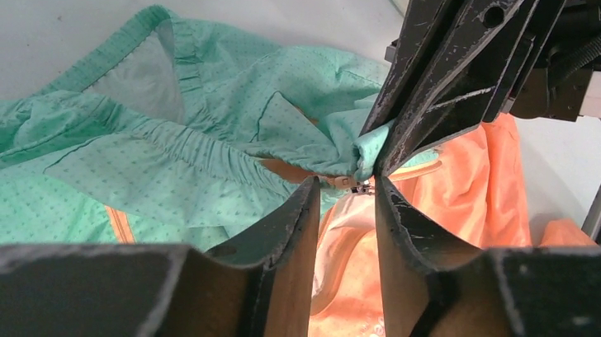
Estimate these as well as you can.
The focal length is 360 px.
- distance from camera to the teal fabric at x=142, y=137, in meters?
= 0.226
